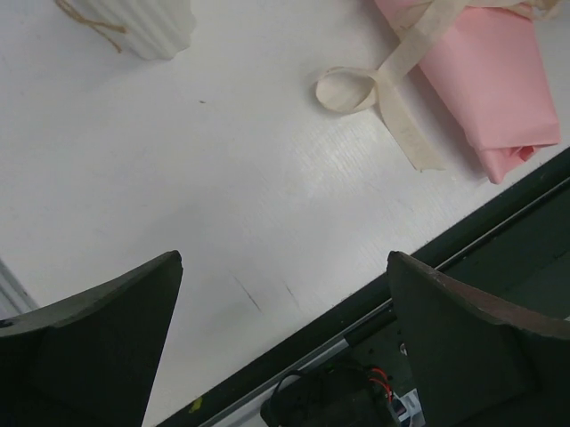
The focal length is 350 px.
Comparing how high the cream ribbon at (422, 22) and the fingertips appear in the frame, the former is higher.
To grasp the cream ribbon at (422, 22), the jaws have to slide right.
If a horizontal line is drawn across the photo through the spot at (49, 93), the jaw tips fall below it.
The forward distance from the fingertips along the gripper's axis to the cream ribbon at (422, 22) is 0.253 metres.
